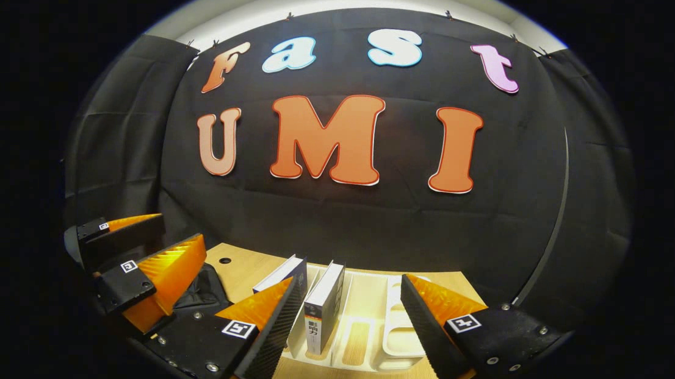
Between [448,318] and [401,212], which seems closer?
[448,318]

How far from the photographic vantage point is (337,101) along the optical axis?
53.0 cm

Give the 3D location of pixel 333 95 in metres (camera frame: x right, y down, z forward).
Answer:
(-0.014, -0.325, 0.530)

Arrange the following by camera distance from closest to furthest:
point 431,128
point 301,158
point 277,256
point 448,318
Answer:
point 448,318 < point 431,128 < point 301,158 < point 277,256

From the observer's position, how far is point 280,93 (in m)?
0.573

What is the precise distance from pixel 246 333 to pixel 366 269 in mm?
696

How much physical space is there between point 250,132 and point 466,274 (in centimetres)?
102.6

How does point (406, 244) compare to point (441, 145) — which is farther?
point (406, 244)

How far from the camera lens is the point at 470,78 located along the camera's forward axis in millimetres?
403

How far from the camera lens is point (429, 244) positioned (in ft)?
1.926

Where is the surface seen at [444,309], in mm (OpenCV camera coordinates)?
(60, 76, 78)

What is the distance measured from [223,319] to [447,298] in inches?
5.11

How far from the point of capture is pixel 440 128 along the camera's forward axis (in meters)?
0.475

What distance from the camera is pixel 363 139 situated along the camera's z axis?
0.535 meters

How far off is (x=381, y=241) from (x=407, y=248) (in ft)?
0.314

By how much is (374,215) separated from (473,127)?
1.458 feet

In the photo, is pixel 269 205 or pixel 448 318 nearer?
pixel 448 318

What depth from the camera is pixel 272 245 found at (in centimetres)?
75.1

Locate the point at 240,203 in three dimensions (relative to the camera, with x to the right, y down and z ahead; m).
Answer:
(-0.394, 0.059, 0.724)

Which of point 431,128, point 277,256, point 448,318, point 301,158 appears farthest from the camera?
point 277,256

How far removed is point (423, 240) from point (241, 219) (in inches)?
28.04

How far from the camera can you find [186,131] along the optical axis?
0.727 meters

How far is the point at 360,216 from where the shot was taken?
61.2 cm
